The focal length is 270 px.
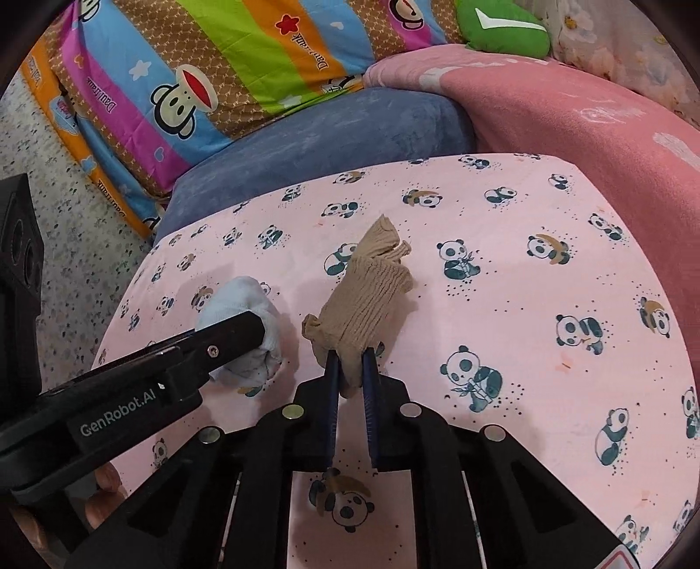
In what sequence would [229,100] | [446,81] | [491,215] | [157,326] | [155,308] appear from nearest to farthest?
1. [491,215]
2. [157,326]
3. [155,308]
4. [446,81]
5. [229,100]

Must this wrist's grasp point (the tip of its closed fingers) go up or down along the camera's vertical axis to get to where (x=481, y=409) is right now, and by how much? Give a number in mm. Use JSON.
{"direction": "down", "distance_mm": 20}

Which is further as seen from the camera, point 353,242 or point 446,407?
point 353,242

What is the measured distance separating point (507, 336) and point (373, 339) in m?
0.075

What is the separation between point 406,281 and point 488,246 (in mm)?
75

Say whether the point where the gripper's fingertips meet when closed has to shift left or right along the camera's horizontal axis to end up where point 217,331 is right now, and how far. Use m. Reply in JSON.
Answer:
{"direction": "left", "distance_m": 0.060}

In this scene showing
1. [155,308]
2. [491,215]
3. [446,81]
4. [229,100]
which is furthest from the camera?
[229,100]

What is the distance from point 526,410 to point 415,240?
0.137 meters

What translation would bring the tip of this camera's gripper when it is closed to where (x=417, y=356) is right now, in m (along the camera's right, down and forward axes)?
(0.035, -0.003, 0.013)

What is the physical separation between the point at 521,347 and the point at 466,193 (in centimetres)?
14.5

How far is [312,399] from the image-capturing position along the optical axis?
8.9 cm

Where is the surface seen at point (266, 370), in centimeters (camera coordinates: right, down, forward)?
(-4.5, 4.0, 13.7)

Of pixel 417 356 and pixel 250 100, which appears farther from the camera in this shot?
pixel 250 100

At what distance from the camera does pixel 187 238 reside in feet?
1.128

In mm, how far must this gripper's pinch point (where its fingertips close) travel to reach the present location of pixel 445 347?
52

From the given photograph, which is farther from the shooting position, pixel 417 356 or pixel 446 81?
pixel 446 81

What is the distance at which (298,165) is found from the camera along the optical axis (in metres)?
0.429

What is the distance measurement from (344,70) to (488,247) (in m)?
0.799

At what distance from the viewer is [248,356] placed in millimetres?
128

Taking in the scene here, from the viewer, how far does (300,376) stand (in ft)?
0.513

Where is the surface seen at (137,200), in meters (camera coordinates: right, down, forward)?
(-0.657, -0.290, 0.600)

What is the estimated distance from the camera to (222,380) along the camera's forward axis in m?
0.127

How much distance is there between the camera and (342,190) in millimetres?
268

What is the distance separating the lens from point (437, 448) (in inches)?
2.42

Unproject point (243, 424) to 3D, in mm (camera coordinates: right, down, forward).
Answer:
(-67, 81, 147)

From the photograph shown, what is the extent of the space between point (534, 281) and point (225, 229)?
331 mm

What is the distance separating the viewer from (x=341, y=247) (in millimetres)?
211
